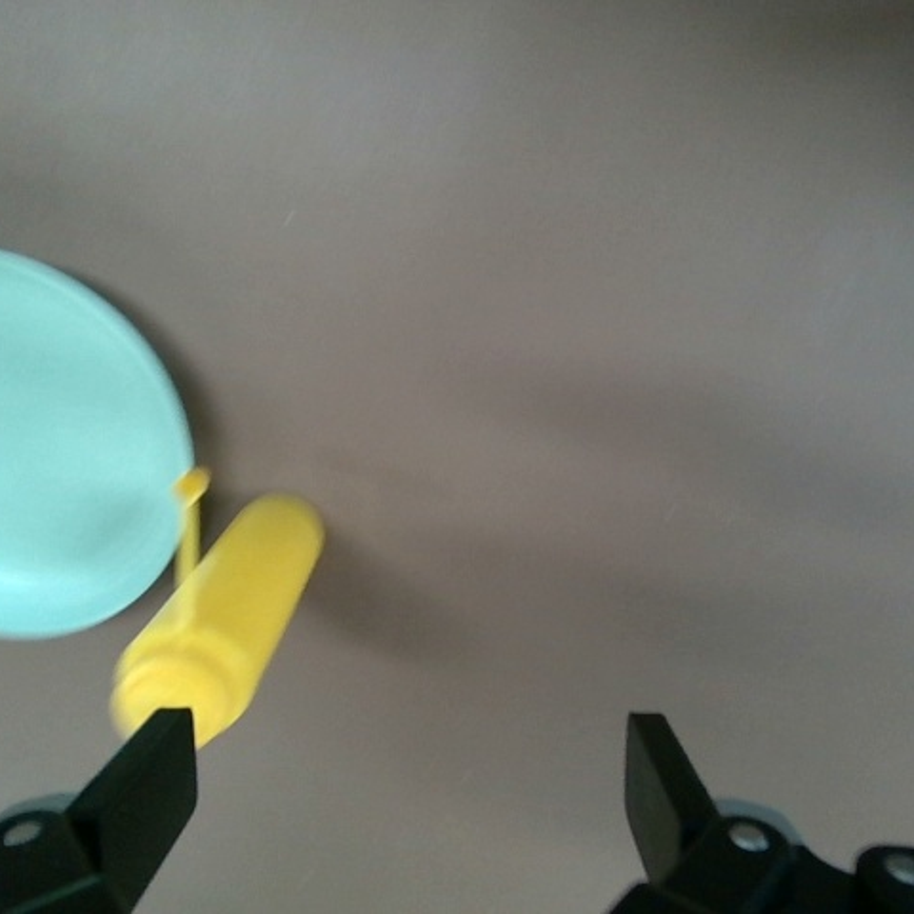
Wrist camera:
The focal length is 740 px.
Is the yellow bottle located at 225,636 leftward or rightward of the gripper? Return JSON.
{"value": "left"}
Measured only along the gripper's pointing direction, how far away from the fingertips is the yellow bottle located at 225,636, in centimeters? Return JSON.
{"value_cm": 10.8}
